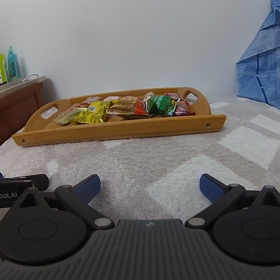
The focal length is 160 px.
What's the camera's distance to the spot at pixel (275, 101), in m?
0.395 m.

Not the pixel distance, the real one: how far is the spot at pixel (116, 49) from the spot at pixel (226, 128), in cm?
50.0 cm.

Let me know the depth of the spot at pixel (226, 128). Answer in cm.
24.3 cm.

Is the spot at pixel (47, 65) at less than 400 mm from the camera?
No.

